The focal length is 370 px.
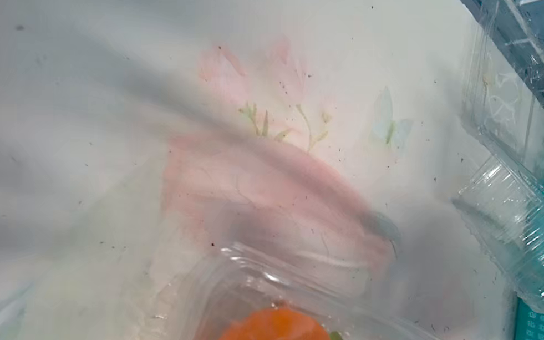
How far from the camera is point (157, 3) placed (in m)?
0.163

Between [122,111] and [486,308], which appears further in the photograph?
[486,308]

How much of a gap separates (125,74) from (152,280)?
7.7cm

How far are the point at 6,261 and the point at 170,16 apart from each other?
0.342 feet

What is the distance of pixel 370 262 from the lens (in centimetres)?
24.3

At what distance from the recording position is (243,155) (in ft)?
0.605

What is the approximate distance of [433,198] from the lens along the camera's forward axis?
291 mm

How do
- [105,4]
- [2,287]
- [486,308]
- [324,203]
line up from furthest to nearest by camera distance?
[486,308]
[324,203]
[105,4]
[2,287]

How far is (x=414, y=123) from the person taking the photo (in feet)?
0.891

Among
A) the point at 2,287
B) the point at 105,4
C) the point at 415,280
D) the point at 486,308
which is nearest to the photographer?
the point at 2,287

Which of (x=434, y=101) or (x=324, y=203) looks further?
(x=434, y=101)

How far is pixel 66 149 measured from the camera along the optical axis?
0.142 m

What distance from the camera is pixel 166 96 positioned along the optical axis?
0.535ft

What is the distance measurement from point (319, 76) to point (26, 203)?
148 millimetres

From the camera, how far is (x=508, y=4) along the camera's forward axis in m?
0.345

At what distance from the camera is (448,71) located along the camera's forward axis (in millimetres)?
299

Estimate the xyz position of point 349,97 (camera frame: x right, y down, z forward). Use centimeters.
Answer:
(4.8, -3.9, 23.0)

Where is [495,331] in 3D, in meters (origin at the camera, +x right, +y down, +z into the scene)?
(0.257, 0.173, 0.383)

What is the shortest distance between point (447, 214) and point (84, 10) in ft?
0.925

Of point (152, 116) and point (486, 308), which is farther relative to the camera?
point (486, 308)

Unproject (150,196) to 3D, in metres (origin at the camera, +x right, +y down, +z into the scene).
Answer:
(-0.049, 0.012, 0.158)

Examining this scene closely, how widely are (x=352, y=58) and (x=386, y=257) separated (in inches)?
5.01

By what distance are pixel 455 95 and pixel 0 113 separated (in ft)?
0.982
